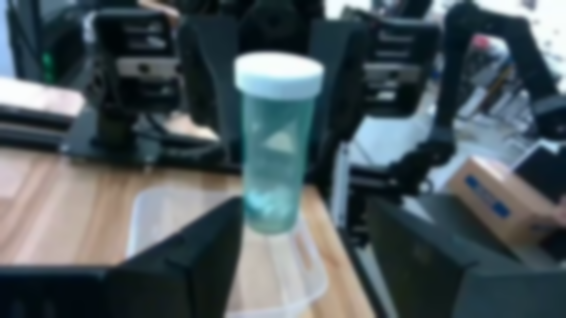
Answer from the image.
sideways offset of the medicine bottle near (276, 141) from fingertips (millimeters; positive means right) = -13
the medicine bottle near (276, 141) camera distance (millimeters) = 96
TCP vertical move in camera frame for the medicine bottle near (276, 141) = up
